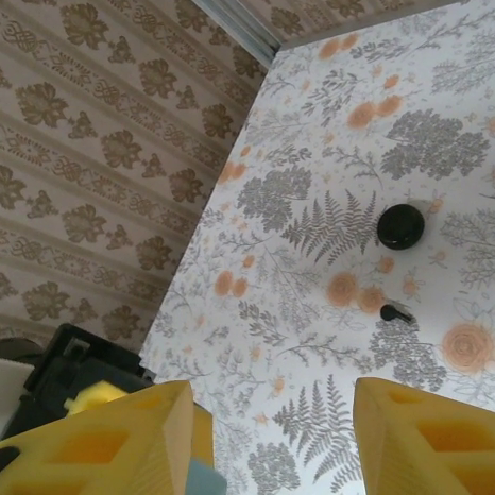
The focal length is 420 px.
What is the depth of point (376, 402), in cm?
7.7
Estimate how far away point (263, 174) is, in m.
0.655
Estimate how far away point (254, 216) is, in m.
0.631
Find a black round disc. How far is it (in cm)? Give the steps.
Location: (400, 226)
Edge pixels: (377, 226), (424, 226)
Size in pixels = 424 − 377 = 47 px
Actual size ≈ 4.7 cm
Distance from the camera = focal length × actual size / size in pixels = 420 × 4.7 / 47 = 42.0 cm
